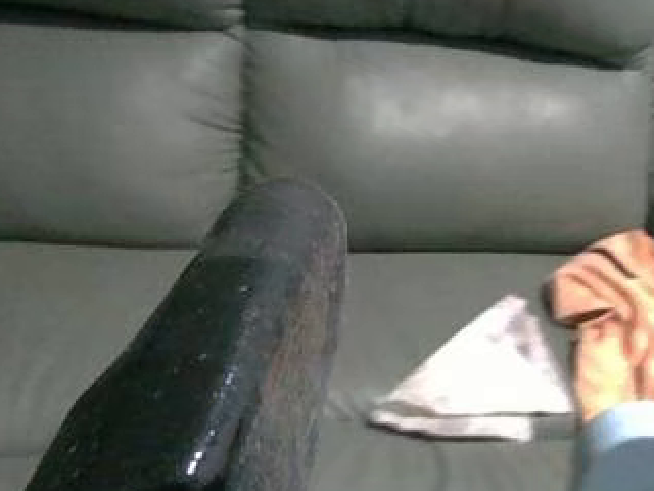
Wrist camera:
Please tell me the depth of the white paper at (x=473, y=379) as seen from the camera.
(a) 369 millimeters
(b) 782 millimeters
(b) 782 millimeters
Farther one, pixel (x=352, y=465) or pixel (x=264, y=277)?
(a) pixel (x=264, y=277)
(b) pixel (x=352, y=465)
(b) pixel (x=352, y=465)
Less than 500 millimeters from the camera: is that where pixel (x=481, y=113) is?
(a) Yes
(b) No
(b) No
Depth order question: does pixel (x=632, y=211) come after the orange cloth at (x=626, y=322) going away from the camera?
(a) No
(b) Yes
(b) Yes
